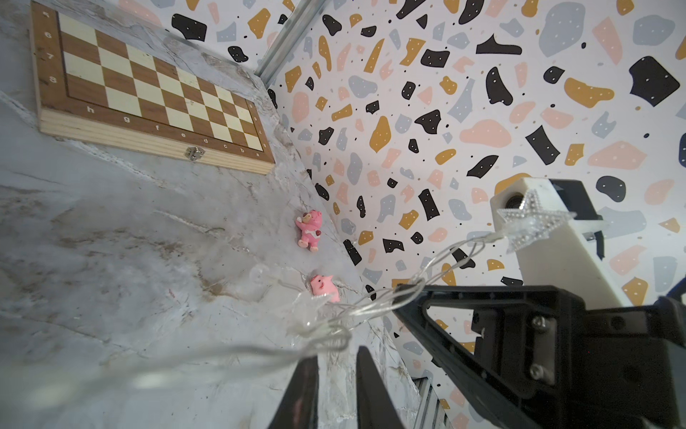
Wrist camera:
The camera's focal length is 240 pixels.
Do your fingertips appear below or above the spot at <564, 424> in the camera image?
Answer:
above
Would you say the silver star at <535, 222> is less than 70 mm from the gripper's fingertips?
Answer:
no
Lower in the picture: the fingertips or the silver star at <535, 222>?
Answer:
the fingertips
